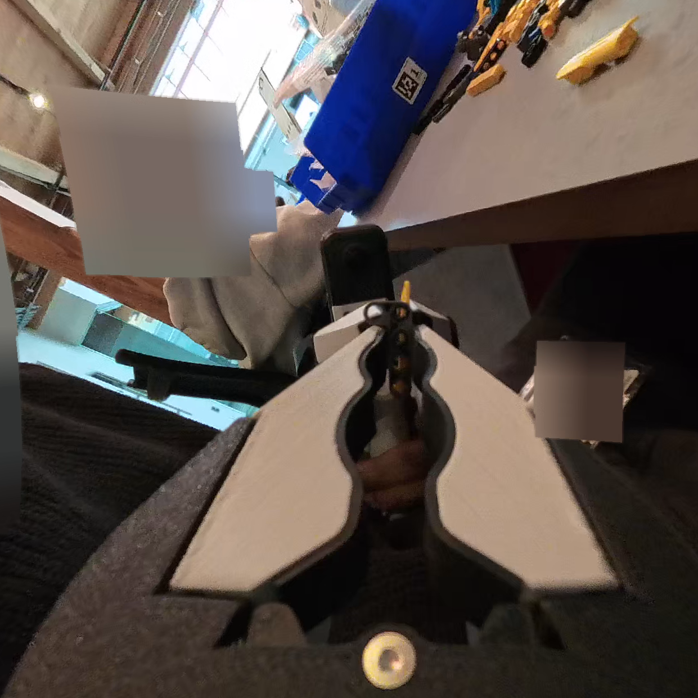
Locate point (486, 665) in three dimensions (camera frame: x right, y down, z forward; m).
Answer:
(0.016, 0.036, 0.048)

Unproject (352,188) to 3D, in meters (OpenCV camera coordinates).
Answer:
(0.009, -0.189, 0.552)

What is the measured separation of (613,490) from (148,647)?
0.074 m

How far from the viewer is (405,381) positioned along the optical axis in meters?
0.151

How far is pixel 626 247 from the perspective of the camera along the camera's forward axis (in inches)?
10.51

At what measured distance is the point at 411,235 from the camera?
1.201 feet

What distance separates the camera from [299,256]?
3.262 ft

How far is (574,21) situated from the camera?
238mm

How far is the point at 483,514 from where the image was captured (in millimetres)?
71

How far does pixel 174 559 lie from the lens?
0.227 feet

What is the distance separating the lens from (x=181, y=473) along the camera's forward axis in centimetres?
8.5

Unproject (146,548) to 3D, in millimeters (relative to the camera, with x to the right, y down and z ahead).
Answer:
(-30, 31, 72)

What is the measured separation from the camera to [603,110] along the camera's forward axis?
165 millimetres
